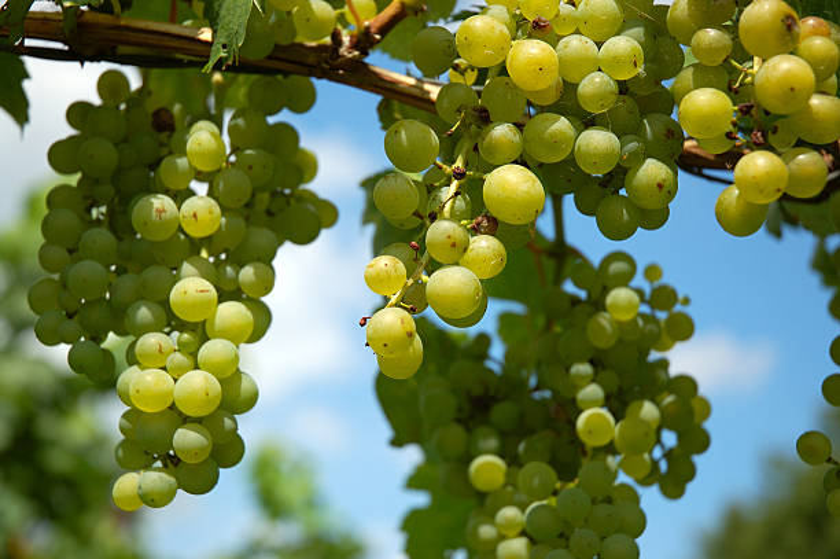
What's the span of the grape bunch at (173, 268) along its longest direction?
around 0.160 metres
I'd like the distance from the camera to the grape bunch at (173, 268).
around 0.473 metres
